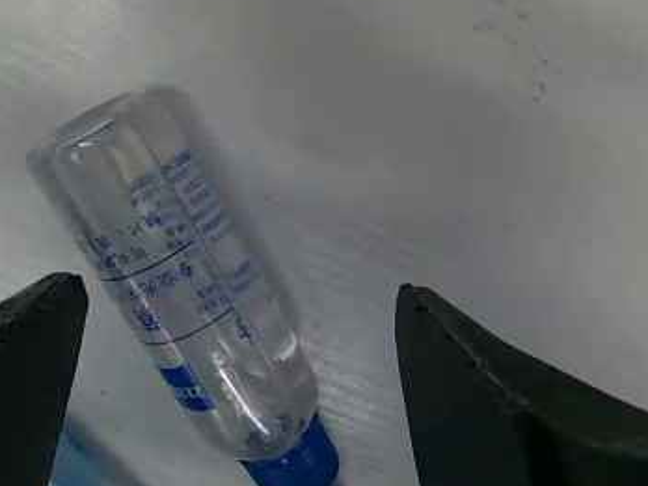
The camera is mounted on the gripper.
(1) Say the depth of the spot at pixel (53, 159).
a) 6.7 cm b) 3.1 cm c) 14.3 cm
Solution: c
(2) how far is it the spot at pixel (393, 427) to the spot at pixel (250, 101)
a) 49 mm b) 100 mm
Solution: b
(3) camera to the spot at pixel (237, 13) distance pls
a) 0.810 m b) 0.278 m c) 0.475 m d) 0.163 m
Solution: d
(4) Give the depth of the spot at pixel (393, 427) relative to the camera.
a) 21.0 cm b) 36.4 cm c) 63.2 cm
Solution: a
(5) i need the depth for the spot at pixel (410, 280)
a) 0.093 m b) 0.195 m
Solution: b
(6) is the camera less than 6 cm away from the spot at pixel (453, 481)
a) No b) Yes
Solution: a
